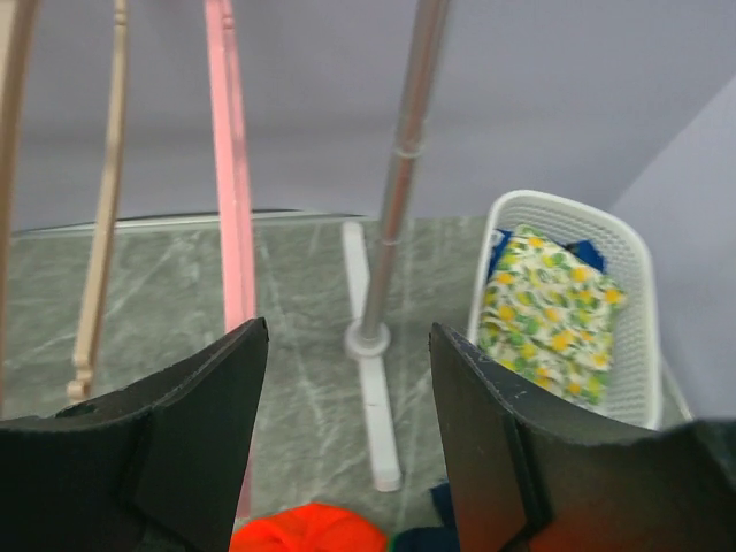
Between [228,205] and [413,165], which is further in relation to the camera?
[413,165]

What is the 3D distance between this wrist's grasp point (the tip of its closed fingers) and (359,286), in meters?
0.489

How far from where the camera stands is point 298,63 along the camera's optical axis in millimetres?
490

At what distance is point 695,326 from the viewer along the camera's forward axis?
2.139ft

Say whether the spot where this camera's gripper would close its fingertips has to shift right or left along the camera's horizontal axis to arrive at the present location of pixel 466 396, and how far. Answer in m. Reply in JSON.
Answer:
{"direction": "right", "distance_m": 0.028}

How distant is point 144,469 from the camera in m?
0.069

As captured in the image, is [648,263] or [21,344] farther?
[648,263]

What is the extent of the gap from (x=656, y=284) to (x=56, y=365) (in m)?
0.867

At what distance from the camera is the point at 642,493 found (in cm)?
4.1

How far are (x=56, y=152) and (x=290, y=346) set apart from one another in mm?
375

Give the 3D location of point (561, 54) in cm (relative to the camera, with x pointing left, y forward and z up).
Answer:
(-22.6, 51.5, 25.9)

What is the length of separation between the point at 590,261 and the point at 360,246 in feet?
1.175

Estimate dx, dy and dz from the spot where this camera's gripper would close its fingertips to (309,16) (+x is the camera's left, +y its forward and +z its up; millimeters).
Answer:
(50, 296, 279)

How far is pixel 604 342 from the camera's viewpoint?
1.964ft

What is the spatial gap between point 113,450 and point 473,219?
28.74 inches

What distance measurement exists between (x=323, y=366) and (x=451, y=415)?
1.604 ft

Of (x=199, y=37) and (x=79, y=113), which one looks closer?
(x=199, y=37)

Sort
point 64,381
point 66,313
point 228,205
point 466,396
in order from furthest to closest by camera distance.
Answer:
point 66,313, point 64,381, point 228,205, point 466,396

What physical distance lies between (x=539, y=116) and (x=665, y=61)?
151 millimetres

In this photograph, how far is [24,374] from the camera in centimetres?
53.7

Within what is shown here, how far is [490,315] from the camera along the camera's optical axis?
0.560 metres

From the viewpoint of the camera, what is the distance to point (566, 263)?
64.5cm

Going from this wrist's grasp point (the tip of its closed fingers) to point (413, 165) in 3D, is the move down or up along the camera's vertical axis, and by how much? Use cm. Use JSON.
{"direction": "up", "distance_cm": 9.6}

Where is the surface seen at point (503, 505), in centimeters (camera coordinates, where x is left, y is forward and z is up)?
(-2.2, 7.2, -3.6)

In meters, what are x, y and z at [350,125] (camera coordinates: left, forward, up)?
(0.021, 0.578, 0.197)

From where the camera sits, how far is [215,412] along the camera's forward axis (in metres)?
0.101

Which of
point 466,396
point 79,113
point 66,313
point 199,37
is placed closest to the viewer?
point 466,396
